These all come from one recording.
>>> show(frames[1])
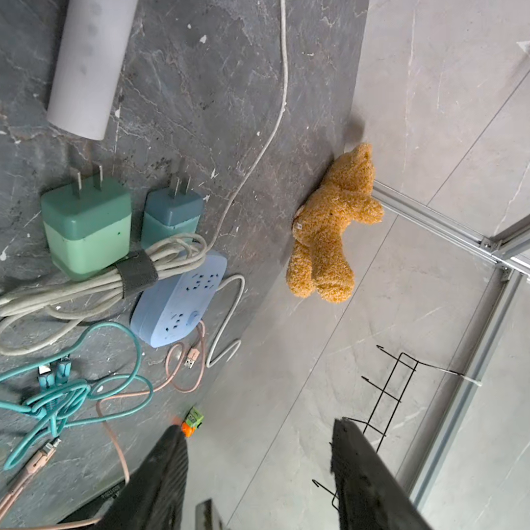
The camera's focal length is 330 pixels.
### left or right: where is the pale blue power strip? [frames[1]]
left

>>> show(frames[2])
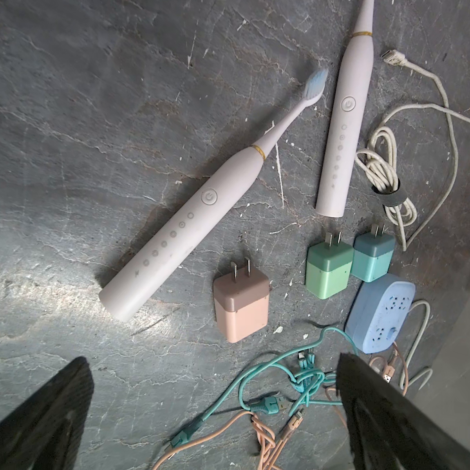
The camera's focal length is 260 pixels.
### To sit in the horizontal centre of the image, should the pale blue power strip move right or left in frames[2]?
left

